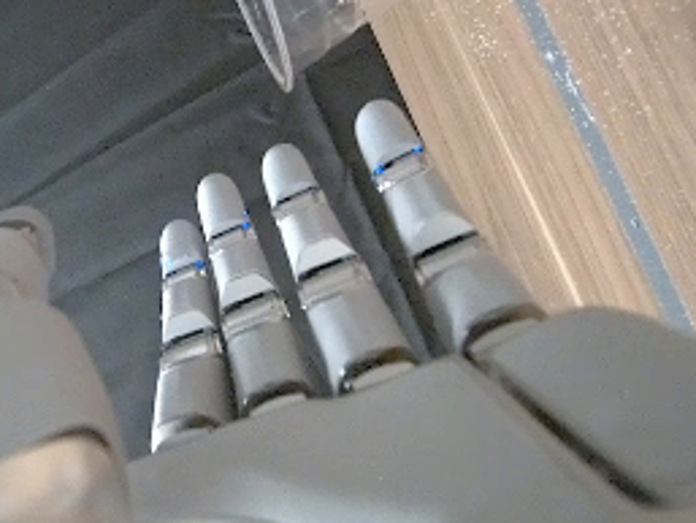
The spot at pixel <499, 424> — depth (meters)? No need to be exact.
0.07m, roughly.
How far off is the spot at pixel <583, 147> from whoever took this picture (meters)? No need to be exact.
About 0.33m from the camera.
Please tell me whether the spot at pixel <540, 90> or the spot at pixel <583, 52> is farther from the camera.
The spot at pixel <540, 90>, it's more distant.
What's the camera depth reading for the spot at pixel <453, 4> (meters)? No need to be exact.
It's about 0.39m away.
Find the distance between the spot at pixel <545, 163> and the camera. In meters, please. No need to be exact.
Close to 0.38m.
Would the spot at pixel <694, 82> be more than 0.4m from the camera in this shot?
no
